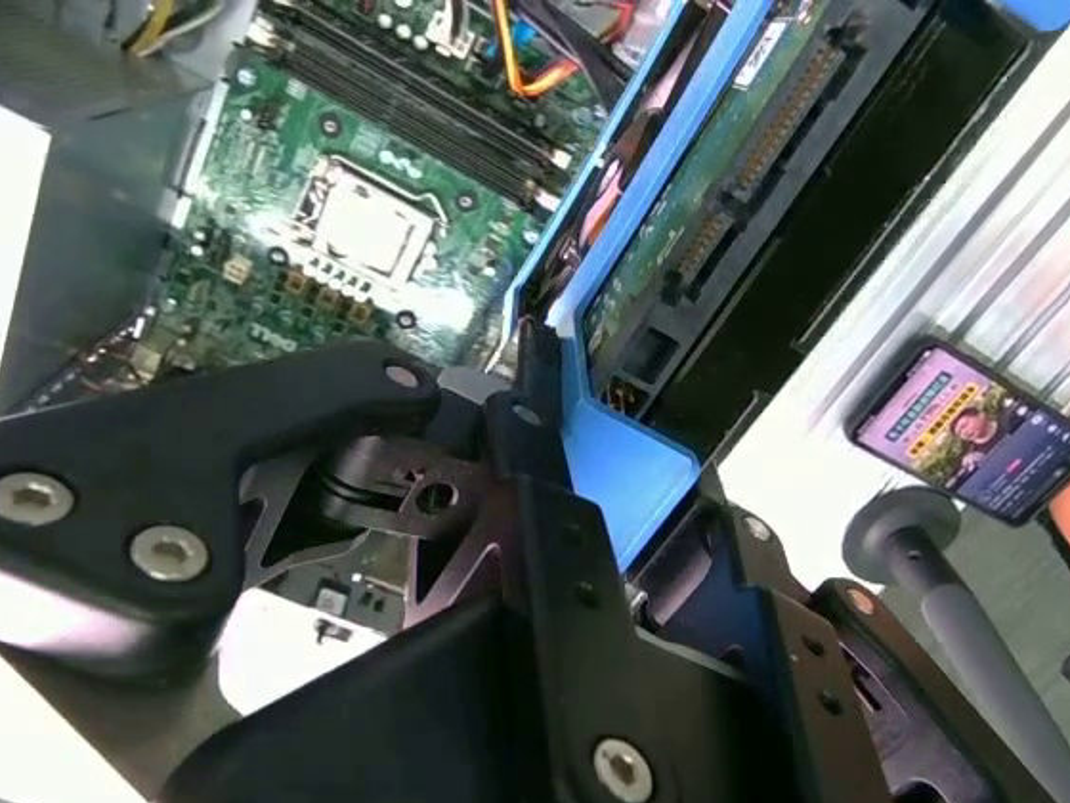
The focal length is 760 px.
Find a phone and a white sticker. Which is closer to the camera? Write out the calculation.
Phone: at (941, 419), depth ≈ 47.0 cm
White sticker: at (774, 29), depth ≈ 12.5 cm
Comparison: 12.5 < 47.0
Closer: white sticker
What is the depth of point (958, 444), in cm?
48.0
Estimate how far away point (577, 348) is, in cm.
14.5
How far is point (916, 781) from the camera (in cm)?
9.8
